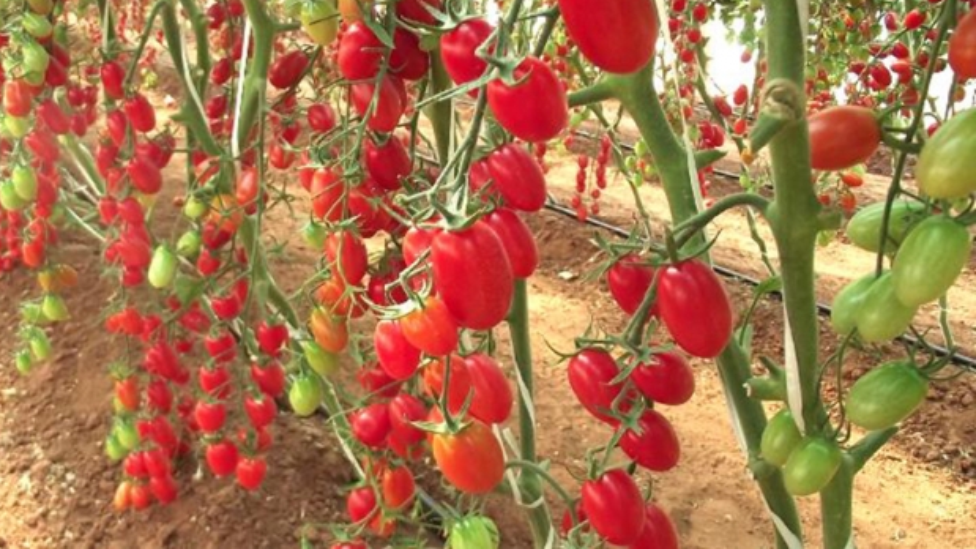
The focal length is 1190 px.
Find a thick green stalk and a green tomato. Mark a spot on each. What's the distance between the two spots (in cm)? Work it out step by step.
Thick green stalk: at (527, 418), depth ≈ 62.4 cm
Green tomato: at (886, 395), depth ≈ 47.5 cm
Difference in the image plane ≈ 13.1 cm
Depth difference = 62.4 - 47.5 = 14.9 cm
Total distance = sqrt(difference in the image plane^2 + depth difference^2) = sqrt(13.1^2 + 14.9^2) = 19.8 cm
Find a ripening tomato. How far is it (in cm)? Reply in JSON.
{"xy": [606, 7], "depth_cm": 39.3}
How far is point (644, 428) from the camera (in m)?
0.52
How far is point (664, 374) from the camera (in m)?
0.52
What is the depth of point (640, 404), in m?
0.51
